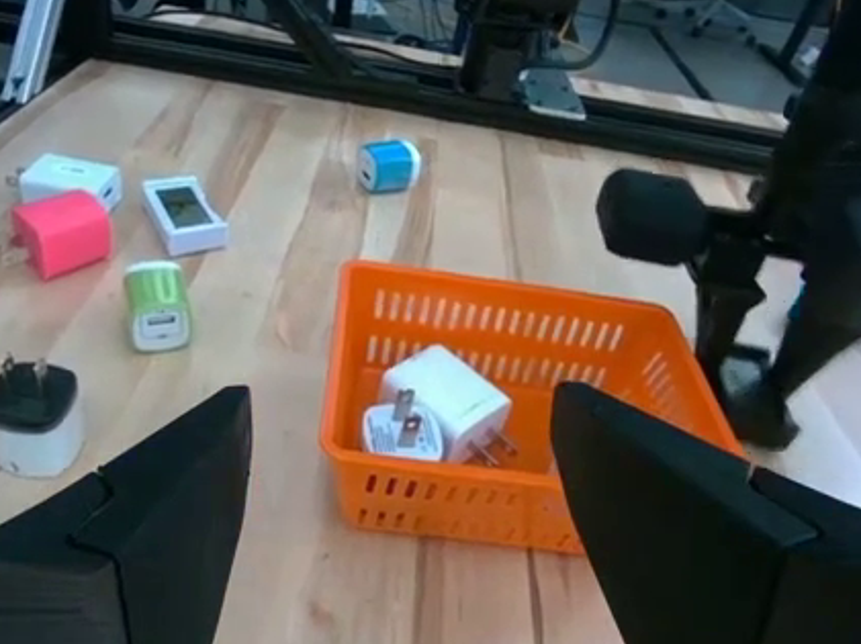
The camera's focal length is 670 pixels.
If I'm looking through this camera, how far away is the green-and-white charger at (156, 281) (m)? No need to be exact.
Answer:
0.32 metres
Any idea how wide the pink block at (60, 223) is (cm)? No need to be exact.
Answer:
4 centimetres
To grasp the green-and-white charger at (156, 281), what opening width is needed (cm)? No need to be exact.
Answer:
3 centimetres
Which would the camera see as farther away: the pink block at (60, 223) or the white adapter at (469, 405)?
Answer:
the pink block
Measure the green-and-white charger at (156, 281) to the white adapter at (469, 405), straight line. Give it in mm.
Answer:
157 millimetres
